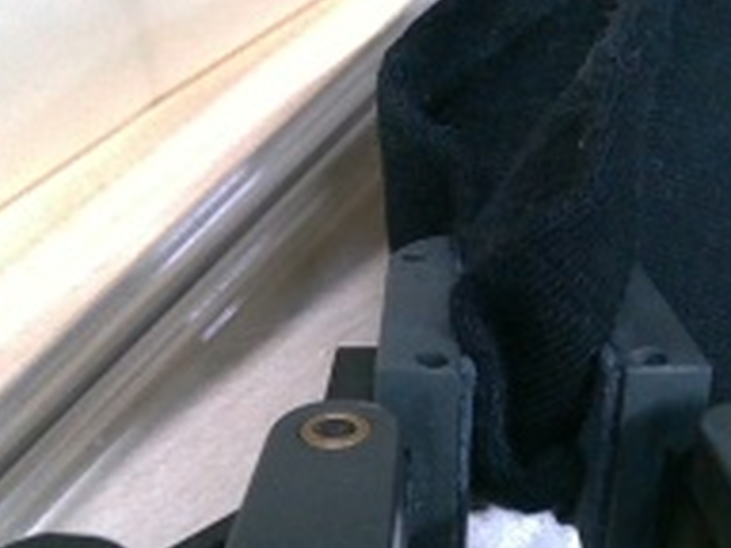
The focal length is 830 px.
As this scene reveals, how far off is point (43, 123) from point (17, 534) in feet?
0.188

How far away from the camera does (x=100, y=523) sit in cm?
12.1

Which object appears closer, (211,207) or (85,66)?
(85,66)

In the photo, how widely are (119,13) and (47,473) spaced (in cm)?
6.5

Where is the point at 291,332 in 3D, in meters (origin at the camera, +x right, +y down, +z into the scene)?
(-0.011, 0.009, 0.130)

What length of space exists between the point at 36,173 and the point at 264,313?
3.8 cm

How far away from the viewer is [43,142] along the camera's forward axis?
11.9 centimetres

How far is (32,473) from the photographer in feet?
0.401

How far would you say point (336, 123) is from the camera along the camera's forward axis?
0.139 meters

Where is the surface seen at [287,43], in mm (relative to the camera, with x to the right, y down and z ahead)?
(-13, -38, 142)

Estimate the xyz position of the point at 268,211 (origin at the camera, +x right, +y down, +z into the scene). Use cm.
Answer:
(-1.5, -1.0, 13.5)

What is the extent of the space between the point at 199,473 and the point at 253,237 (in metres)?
0.037

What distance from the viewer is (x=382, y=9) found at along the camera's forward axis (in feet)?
0.476

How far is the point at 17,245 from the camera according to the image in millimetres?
130

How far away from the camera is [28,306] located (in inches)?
5.04

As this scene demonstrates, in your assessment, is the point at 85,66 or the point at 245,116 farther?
the point at 245,116

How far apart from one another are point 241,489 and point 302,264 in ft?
0.117

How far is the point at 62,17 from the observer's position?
9.5 centimetres

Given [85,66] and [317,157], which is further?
[317,157]

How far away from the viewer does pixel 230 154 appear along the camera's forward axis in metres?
0.136
